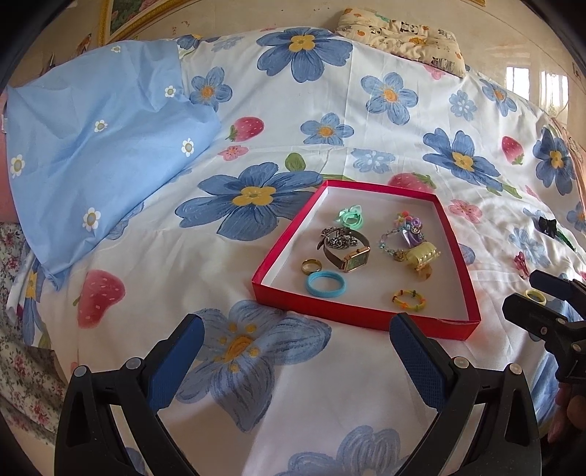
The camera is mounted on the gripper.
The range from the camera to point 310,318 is 7.2 in.
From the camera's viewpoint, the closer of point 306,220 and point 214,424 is point 214,424.
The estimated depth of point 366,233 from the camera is 12.1 in.
